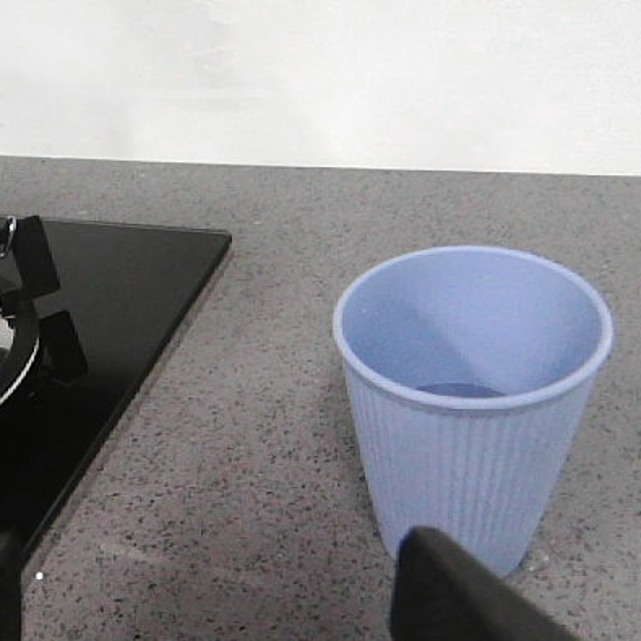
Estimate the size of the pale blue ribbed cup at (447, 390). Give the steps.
True span: about 11.5 cm
Edges: (385, 543), (505, 249)
Span in pixels = sqrt((505 - 385)^2 + (543 - 249)^2) = 318 px
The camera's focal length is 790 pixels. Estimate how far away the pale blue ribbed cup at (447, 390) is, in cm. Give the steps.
Distance = focal length * true span / span in pixels = 790 * 11.5 / 318 = 28.6 cm
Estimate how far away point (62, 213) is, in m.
0.574
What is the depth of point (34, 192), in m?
0.605
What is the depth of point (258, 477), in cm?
35.5
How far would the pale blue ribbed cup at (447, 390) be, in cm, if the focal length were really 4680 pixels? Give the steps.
Distance = focal length * true span / span in pixels = 4680 * 11.5 / 318 = 169.2 cm
